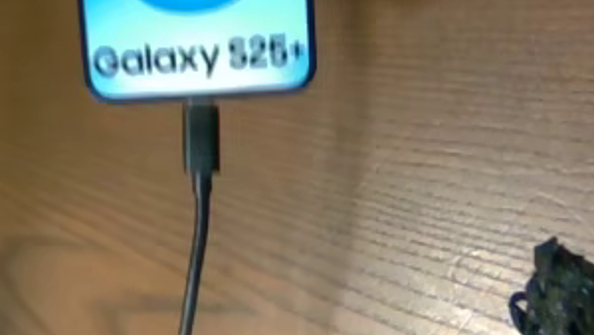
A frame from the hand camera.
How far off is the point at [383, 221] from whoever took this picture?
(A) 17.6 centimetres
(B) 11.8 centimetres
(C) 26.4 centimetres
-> C
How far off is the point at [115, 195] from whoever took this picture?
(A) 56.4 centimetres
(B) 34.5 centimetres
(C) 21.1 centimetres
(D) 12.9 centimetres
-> B
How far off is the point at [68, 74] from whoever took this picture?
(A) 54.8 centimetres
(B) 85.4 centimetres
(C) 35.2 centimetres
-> C
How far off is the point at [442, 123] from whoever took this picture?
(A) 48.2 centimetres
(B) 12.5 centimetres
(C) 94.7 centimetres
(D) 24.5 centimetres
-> D
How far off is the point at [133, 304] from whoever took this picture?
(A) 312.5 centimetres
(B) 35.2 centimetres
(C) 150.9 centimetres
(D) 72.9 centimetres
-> B
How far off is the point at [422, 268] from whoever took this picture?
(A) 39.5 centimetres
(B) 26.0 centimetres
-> B
